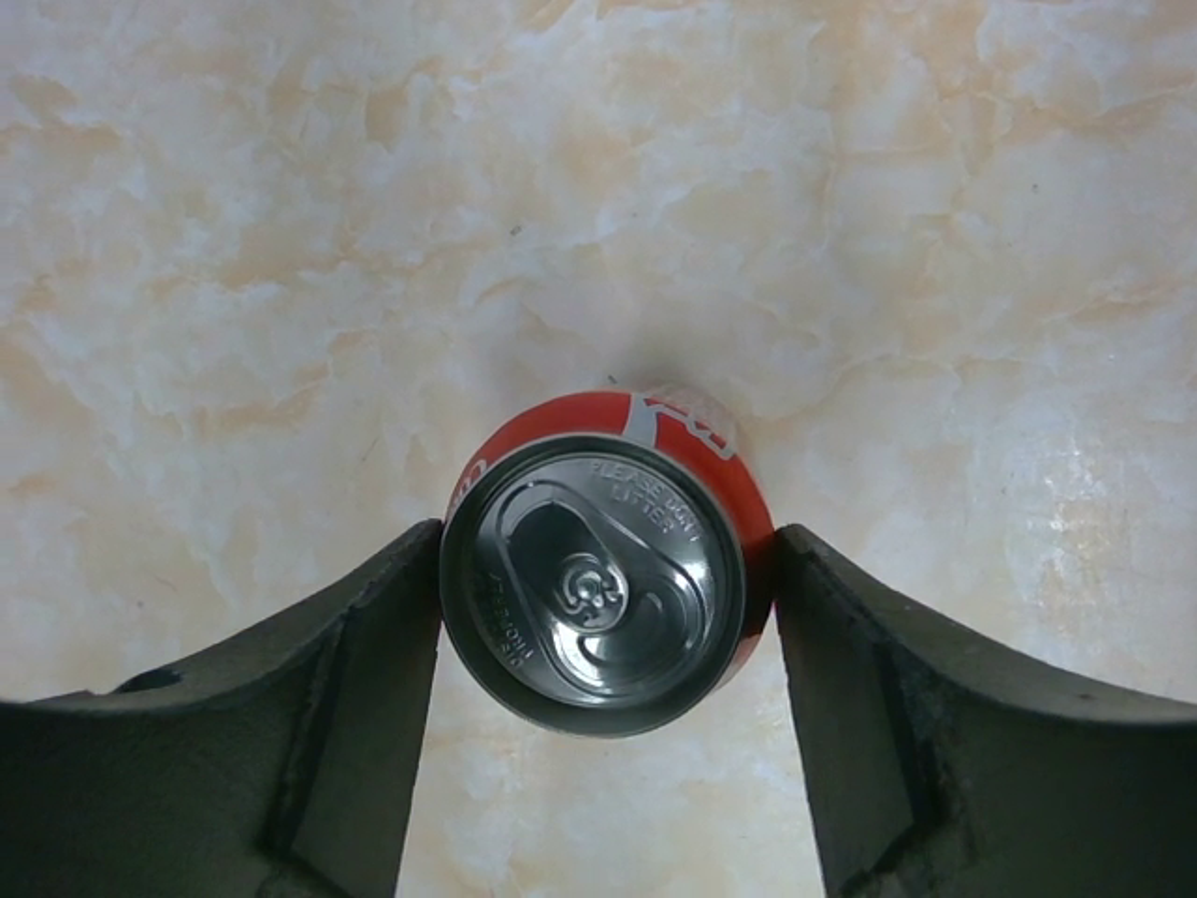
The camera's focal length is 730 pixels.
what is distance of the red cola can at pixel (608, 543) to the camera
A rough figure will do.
5 in

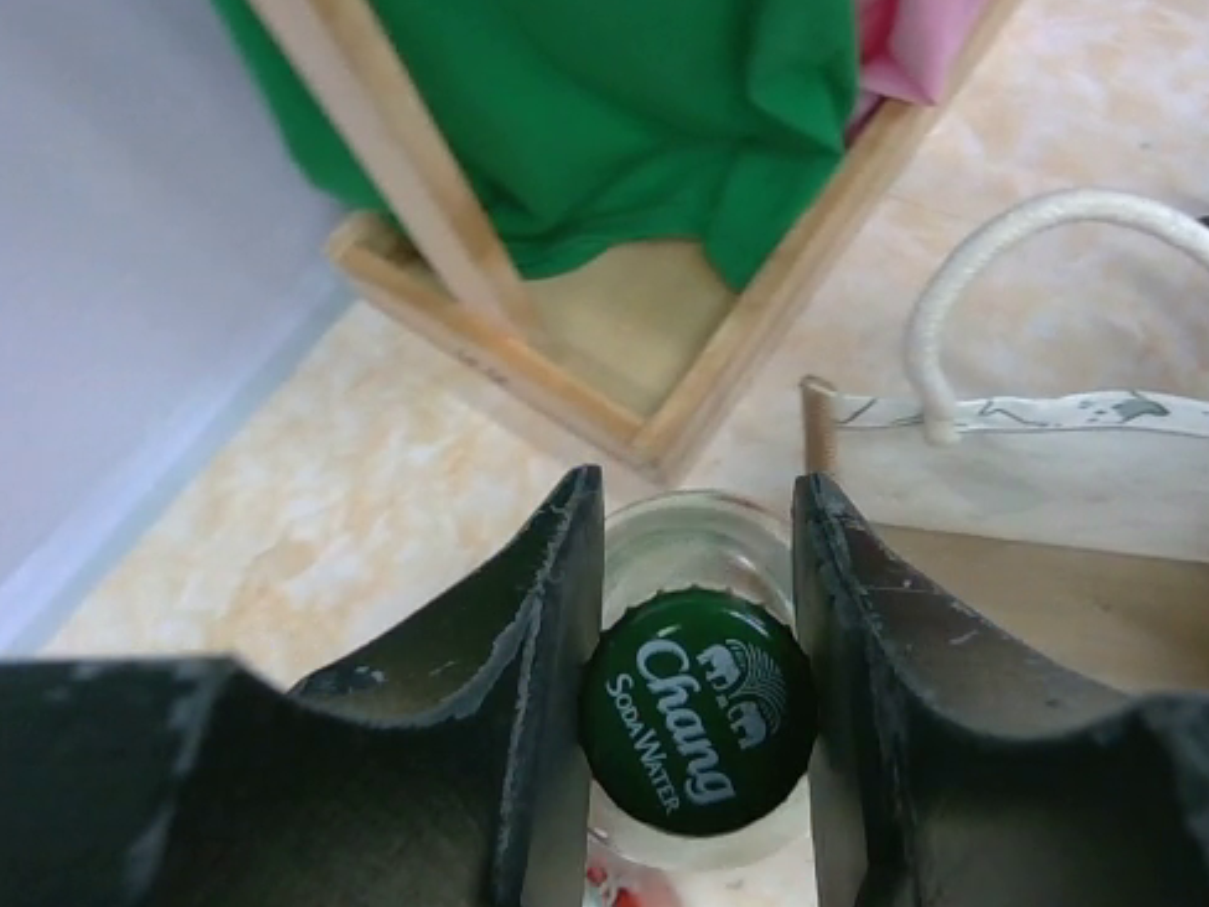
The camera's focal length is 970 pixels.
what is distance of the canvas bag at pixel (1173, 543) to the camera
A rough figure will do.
17 in

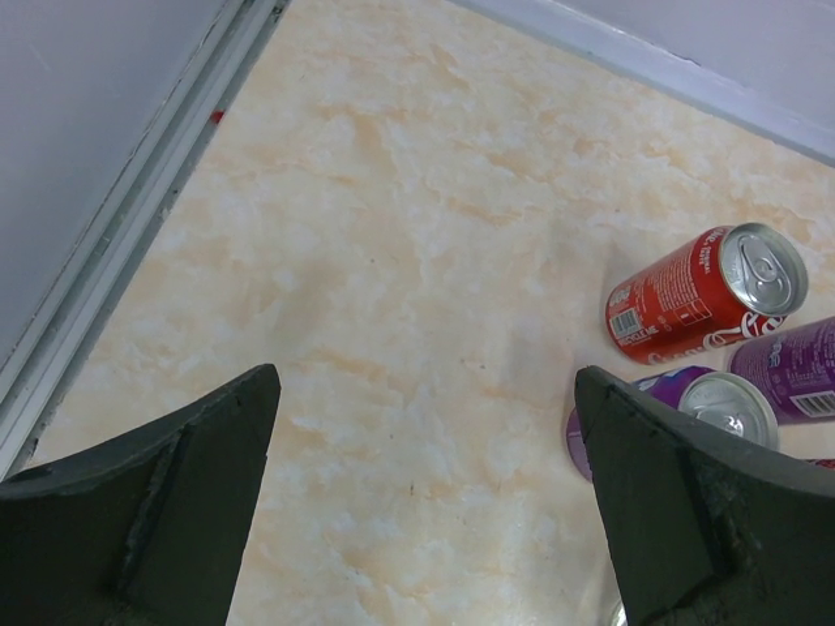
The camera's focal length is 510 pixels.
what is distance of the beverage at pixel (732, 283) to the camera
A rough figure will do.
10 in

